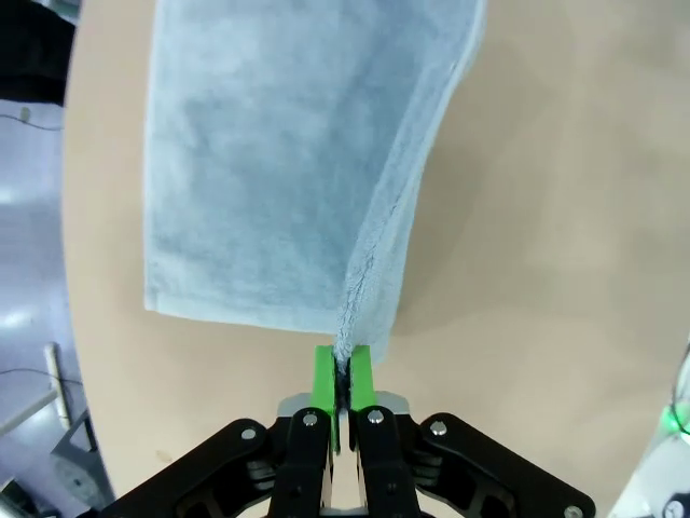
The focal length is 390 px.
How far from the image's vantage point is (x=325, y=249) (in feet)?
0.915

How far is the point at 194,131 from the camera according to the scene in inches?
10.70

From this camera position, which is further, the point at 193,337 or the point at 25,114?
the point at 25,114

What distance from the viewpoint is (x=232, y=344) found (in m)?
0.308

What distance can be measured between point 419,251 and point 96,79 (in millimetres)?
318

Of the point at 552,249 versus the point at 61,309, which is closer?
the point at 552,249

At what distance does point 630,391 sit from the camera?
0.269m

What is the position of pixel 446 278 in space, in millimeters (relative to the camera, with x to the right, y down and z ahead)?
(74, 9, 272)

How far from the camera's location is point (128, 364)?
33.1 centimetres

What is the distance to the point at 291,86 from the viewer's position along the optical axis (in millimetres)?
256

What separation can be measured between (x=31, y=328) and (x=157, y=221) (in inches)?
74.16

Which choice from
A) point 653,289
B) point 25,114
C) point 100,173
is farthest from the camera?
point 25,114

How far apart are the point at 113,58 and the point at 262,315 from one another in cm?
26.2

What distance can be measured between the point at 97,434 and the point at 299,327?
304 mm

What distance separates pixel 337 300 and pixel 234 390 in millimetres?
126

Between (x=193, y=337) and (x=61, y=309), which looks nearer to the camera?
(x=193, y=337)

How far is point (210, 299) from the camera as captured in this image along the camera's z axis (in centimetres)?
30.0

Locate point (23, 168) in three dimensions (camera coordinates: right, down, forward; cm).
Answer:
(-144.7, -43.9, 130.6)

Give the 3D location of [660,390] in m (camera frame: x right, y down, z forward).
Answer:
(0.295, 0.115, 0.264)

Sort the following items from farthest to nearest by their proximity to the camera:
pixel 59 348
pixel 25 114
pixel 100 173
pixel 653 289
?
pixel 59 348 → pixel 25 114 → pixel 100 173 → pixel 653 289

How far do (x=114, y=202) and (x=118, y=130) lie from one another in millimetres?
63

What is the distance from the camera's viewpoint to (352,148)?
261 millimetres

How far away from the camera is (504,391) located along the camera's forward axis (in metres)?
0.285
